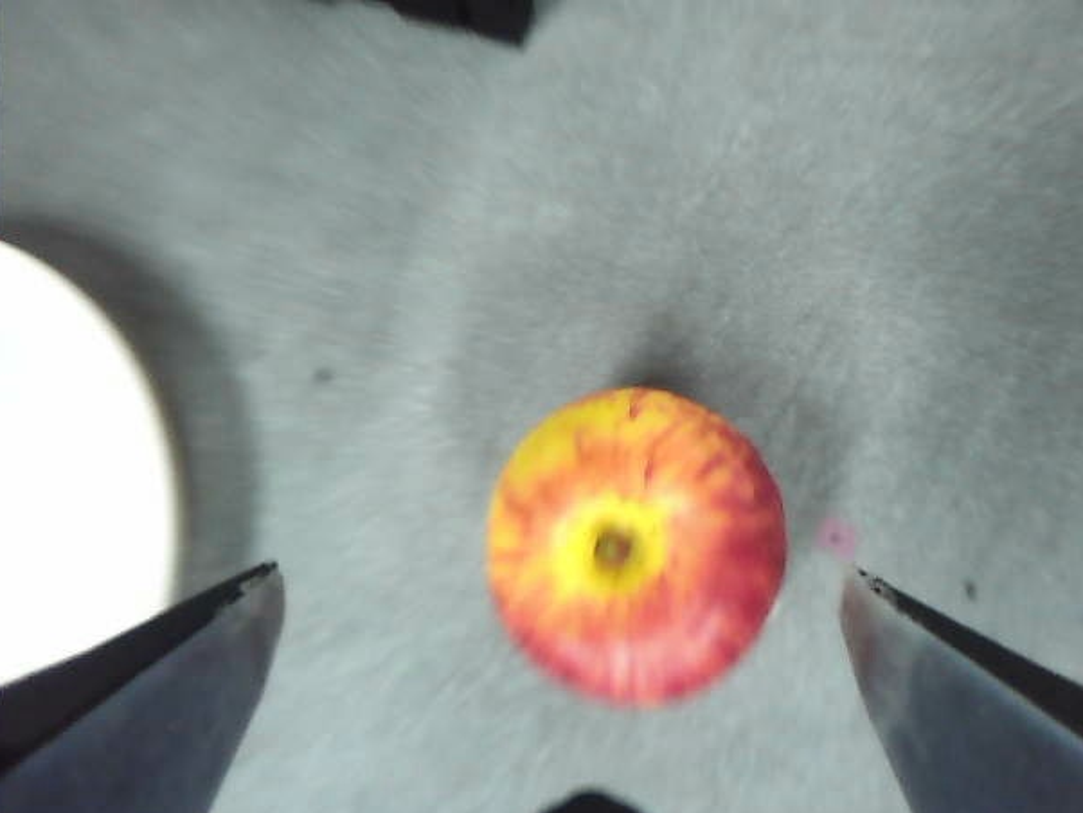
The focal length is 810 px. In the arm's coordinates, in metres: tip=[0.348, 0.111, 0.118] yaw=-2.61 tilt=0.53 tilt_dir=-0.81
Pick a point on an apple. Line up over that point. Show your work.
Apple: pixel (635, 529)
Spot straight below the gripper: (603, 577)
Offset right in the picture ≈ 0.007 m
Offset up in the picture ≈ 0.010 m
Picture right, in the arm's axes = (cos(yaw), sin(yaw)) = (cos(-2.61), sin(-2.61)) = (-0.862, -0.507)
Picture up, in the arm's axes = (-sin(yaw), cos(yaw)) = (0.507, -0.862)
Move = offset right × picture right + offset up × picture up = 0.007 × (-0.862, -0.507) + 0.010 × (0.507, -0.862) = (-0.001, -0.012) m
Goal = tip + move = (0.348, 0.111) + (-0.001, -0.012) = (0.347, 0.099) m
Length of the move = √((-0.001)² + (-0.012)²) = 0.012 m
Lined up already (within 0.02 m)? 0.012 < 0.02, so yes
